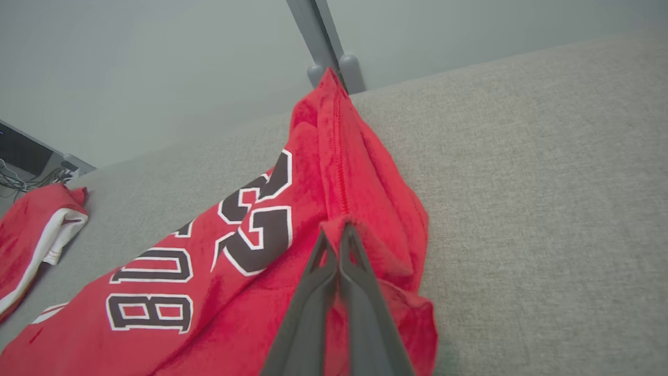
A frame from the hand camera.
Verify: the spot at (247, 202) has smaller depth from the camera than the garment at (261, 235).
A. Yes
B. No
B.
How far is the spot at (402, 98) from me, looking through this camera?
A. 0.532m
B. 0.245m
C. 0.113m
B.
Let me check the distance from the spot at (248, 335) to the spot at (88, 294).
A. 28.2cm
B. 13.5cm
B.
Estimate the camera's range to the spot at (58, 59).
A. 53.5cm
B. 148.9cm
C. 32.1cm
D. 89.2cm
A.
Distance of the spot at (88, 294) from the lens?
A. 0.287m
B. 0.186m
B.
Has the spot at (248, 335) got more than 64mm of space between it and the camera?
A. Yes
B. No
A.
